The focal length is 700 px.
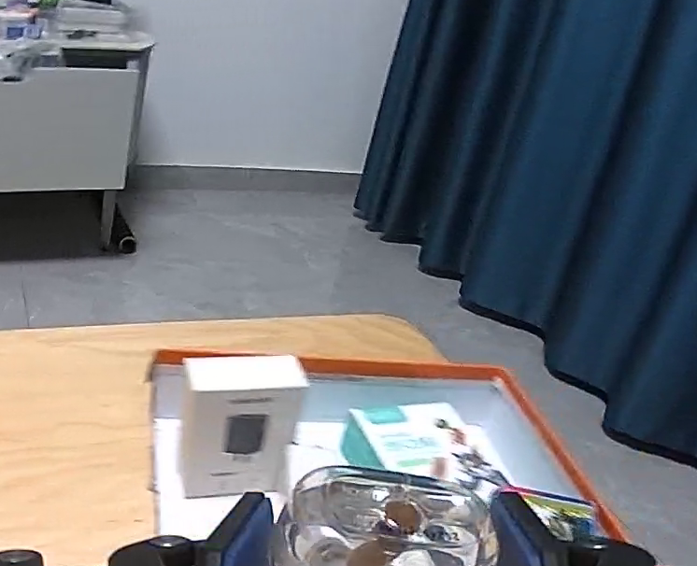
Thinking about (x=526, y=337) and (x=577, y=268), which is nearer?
(x=577, y=268)

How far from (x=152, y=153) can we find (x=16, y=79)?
2.224 feet

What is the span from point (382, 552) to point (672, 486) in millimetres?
1193

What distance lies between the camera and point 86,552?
0.30 meters

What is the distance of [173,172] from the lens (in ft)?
6.04

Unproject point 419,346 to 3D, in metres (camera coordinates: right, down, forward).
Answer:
(0.058, 0.052, 0.564)

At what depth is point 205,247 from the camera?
5.255 ft

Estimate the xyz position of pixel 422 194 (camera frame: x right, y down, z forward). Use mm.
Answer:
(194, -234, 1821)

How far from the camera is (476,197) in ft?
5.39

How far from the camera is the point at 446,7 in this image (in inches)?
64.07

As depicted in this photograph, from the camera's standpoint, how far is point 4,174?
1171mm

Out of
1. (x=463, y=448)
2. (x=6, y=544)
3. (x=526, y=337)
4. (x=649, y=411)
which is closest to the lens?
(x=6, y=544)

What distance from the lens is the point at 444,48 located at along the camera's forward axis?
5.403 feet

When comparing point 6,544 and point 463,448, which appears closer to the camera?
point 6,544

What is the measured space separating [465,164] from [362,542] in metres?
1.55

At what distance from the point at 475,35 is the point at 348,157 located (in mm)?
564

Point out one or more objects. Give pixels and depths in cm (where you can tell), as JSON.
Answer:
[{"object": "white box", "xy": [241, 429], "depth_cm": 33.5}, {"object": "clear glass bottle", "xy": [385, 553]}, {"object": "orange-rimmed white tray", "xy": [544, 437]}, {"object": "green-and-white box", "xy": [409, 438], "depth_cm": 38.3}, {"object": "small colourful box", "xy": [559, 513]}]

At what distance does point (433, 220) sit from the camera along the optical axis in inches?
67.75
